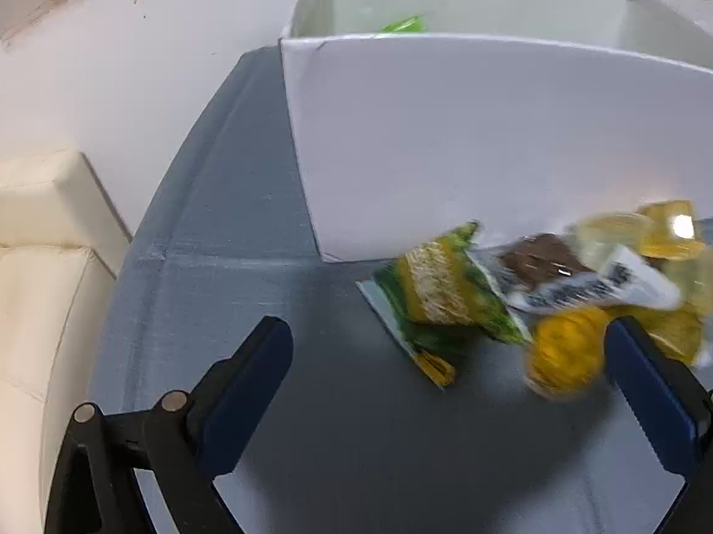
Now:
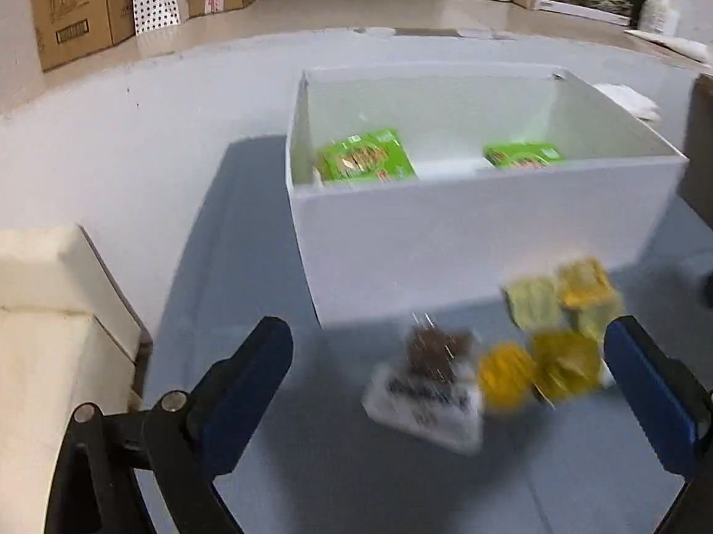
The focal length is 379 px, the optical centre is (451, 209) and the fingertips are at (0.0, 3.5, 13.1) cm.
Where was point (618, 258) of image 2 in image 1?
[703, 208]
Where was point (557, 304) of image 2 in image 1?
[637, 251]
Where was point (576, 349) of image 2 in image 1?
[668, 318]
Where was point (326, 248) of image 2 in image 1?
[328, 122]
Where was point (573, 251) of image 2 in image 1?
[653, 190]
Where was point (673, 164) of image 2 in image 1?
out of view
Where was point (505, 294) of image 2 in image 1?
[571, 232]
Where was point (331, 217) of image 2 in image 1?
[338, 76]
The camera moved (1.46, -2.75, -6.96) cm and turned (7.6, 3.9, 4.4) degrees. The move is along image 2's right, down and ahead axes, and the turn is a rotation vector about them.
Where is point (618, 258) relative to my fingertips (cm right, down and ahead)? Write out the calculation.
In image 1: (703, 208)
Lens distortion: too large to triangulate
Estimated depth ≈ 31.3 cm
Right of the camera ≈ 14.9 cm
Down from the camera ≈ 4.4 cm
From the fingertips = (right, down, depth) - fingertips = (14.9, 4.4, 31.3) - (0.0, 3.5, 13.1) = (14.9, 0.9, 18.2) cm
Between the fingers? no
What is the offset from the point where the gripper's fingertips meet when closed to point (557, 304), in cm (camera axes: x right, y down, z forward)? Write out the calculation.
In image 1: (637, 251)
Lens distortion: too large to triangulate
Estimated depth ≈ 26.4 cm
Right of the camera ≈ 7.7 cm
Down from the camera ≈ 7.0 cm
From the fingertips = (right, down, depth) - fingertips = (7.7, 7.0, 26.4) - (0.0, 3.5, 13.1) = (7.7, 3.5, 13.3) cm
Between the fingers? no
